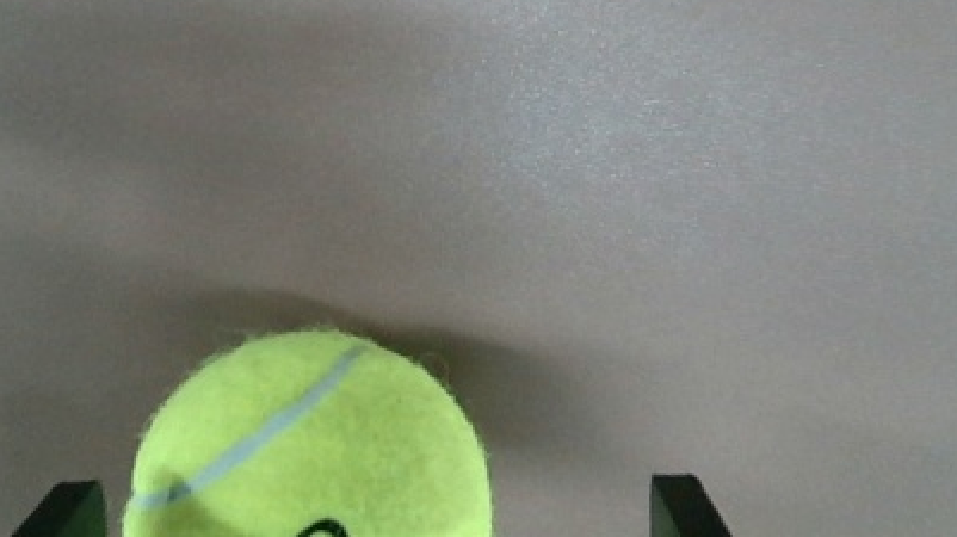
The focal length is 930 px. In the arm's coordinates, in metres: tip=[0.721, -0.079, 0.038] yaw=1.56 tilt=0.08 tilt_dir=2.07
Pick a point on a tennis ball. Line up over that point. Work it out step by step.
Tennis ball: at (309, 519)
Where the gripper would land: (379, 495)
Error right in the picture ≈ -0.010 m
Error up in the picture ≈ 0.006 m (measured parallel to the ground, though from here the point appears below the landing spot)
Picture right, in the arm's axes = (cos(yaw), sin(yaw)) = (cos(1.56), sin(1.56)) = (0.011, 1.000)
Picture up, in the arm's axes = (-sin(yaw), cos(yaw)) = (-1.000, 0.011)
Move = error right × picture right + error up × picture up = -0.010 × (0.011, 1.000) + 0.006 × (-1.000, 0.011) = (-0.006, -0.010) m
Target = tip + move = (0.721, -0.079) + (-0.006, -0.010) = (0.715, -0.089) m
Length of the move = √((-0.006)² + (-0.010)²) = 0.012 m
Lined up already (within 0.02 m)? 0.012 < 0.02, so yes
